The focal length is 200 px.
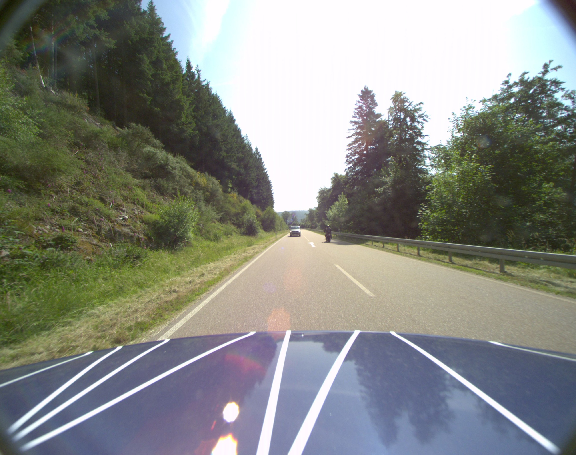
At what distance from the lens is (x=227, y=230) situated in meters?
22.0

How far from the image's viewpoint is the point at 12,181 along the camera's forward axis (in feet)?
23.7

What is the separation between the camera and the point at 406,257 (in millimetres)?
10228

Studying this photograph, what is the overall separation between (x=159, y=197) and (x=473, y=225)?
2139cm

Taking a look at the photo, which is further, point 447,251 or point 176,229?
point 176,229

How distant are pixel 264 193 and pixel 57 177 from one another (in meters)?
71.7

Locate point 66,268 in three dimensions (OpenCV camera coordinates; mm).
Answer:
(-5973, 1042, 5426)

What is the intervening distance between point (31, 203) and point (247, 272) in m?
8.16

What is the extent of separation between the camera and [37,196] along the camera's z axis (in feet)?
26.2

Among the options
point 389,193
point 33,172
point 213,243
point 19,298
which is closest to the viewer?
point 19,298

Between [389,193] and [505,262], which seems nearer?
[505,262]

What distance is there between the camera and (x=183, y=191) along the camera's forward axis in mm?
18948

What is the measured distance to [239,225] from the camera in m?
31.0

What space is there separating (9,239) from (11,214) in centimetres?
111

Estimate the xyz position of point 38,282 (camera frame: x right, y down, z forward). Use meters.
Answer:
(-5.70, 1.20, 4.60)

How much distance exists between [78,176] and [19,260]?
5.85 m

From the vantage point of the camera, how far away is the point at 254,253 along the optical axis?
1292cm

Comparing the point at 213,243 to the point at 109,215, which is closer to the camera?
the point at 109,215

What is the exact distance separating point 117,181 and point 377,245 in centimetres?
1848

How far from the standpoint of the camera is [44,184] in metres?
8.49

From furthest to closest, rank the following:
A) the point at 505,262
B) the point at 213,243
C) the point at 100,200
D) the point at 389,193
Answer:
the point at 389,193 → the point at 213,243 → the point at 100,200 → the point at 505,262

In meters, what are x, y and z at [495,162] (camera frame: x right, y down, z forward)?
(15.03, -4.86, 14.75)

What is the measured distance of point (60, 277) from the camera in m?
5.27
